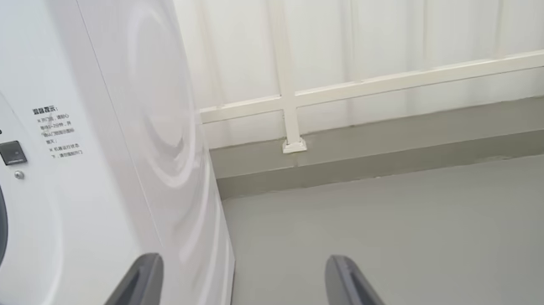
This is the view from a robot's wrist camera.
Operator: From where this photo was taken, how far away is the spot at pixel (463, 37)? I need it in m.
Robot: Around 1.31 m.
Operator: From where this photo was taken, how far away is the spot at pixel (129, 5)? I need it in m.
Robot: Around 0.49 m.
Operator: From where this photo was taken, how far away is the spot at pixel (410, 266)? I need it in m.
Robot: Around 0.85 m.
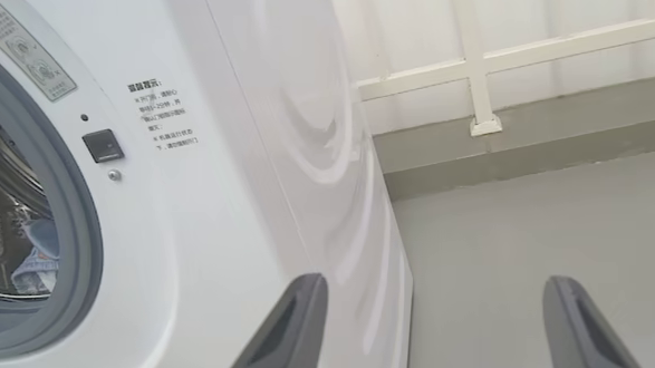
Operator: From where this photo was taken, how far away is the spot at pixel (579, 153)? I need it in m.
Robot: Around 1.14 m.
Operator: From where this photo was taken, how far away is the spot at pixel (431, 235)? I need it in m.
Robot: Around 1.09 m.
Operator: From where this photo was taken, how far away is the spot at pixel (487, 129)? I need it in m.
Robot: Around 1.28 m.
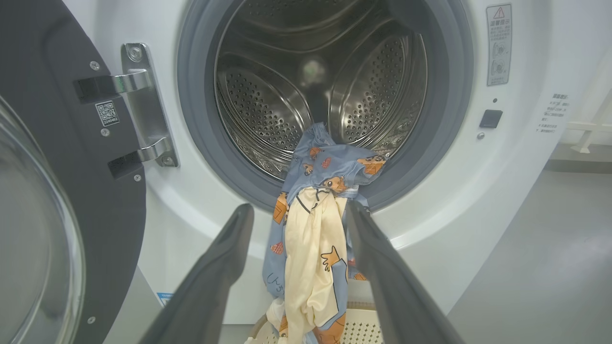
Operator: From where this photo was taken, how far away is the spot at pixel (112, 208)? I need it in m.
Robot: Around 0.22 m.
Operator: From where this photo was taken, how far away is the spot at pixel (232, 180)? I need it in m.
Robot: Around 0.31 m.
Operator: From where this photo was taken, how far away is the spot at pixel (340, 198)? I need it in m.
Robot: Around 0.34 m.
